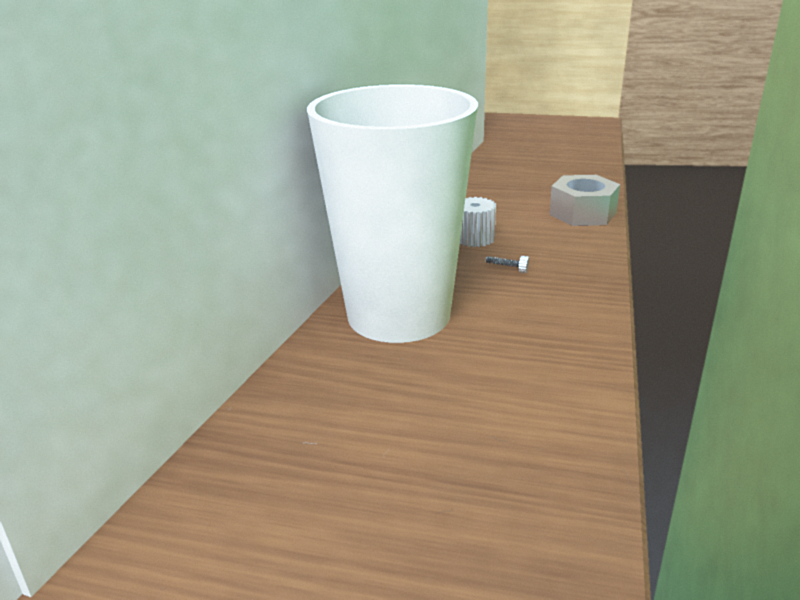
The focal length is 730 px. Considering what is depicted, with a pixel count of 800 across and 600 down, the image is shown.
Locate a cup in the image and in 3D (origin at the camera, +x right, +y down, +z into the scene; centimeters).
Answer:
(395, 201), at (-0.2, -4.2, 30.9)

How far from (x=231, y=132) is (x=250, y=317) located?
0.082 meters

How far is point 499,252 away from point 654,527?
1.122 metres

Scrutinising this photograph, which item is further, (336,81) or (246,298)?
(336,81)

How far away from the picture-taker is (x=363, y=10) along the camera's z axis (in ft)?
1.235

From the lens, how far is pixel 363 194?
310 mm

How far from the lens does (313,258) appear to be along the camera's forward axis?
370mm

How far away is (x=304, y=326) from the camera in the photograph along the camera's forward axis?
0.369 metres

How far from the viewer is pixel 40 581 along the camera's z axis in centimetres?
23.2

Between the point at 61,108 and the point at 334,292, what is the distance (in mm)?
206

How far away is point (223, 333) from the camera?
305 mm

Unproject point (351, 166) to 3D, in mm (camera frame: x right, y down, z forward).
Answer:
(-20, -56, 305)

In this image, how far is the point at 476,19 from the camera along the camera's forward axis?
1.822 feet

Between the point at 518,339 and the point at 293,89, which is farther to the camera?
the point at 518,339

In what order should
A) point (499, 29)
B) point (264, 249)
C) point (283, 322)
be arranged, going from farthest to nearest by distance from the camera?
point (499, 29)
point (283, 322)
point (264, 249)

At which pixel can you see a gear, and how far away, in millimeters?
[478, 222], 438 millimeters

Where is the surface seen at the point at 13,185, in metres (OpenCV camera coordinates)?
(-0.105, -0.031, 0.199)

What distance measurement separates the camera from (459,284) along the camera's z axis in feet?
1.324

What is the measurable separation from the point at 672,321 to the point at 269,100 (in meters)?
1.893
